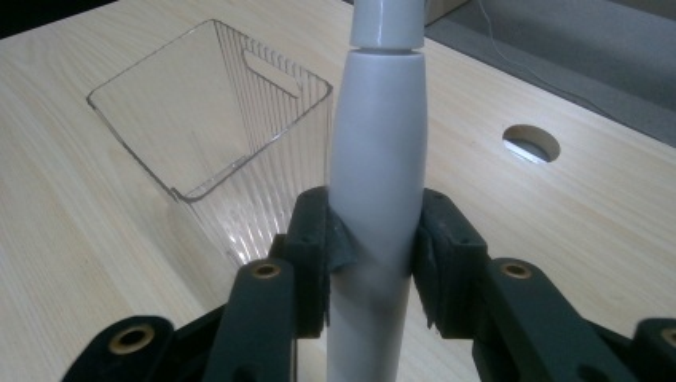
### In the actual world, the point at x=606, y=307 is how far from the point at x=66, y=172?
16.4 in

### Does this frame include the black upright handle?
No

